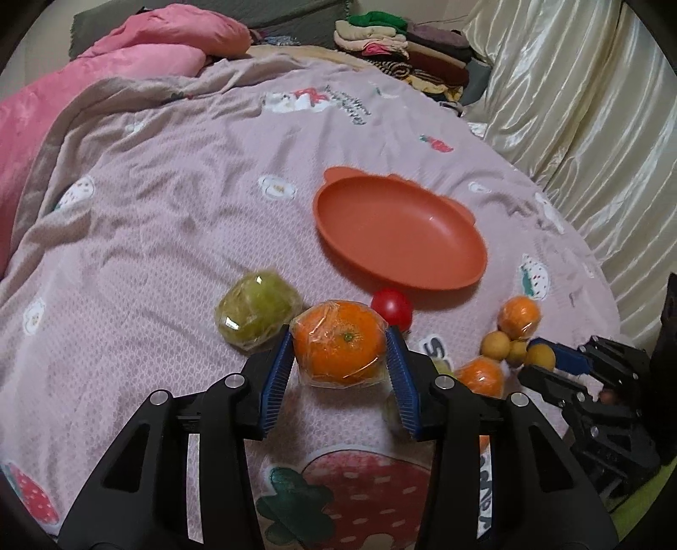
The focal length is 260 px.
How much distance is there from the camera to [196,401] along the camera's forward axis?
0.228 ft

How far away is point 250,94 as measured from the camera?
33.4 cm

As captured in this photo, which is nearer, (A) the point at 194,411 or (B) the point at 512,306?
(A) the point at 194,411

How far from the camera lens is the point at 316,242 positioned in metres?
0.203

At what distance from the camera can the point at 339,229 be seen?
20.9cm

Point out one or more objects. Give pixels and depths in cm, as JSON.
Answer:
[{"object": "wrapped green fruit", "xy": [256, 310], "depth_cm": 13.0}, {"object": "red tomato", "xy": [392, 306], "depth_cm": 16.4}, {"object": "orange plate", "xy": [400, 237], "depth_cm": 23.0}, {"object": "bedspread", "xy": [169, 237], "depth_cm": 16.5}]

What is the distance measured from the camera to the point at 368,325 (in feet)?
0.358

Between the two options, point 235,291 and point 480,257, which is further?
point 480,257

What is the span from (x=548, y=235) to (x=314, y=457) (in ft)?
1.445

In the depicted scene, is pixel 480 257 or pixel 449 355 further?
pixel 480 257

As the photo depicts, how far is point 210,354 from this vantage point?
0.431ft

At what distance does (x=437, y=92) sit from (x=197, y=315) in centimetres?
186.2

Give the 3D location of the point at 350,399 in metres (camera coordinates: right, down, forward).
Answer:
(0.007, 0.075, 0.140)

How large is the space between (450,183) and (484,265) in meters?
0.151

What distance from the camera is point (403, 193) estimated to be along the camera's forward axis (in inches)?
9.91

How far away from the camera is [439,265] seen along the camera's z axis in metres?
0.220

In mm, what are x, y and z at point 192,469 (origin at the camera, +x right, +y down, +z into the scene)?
(-76, 104, 90)

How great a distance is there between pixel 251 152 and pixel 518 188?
0.425m
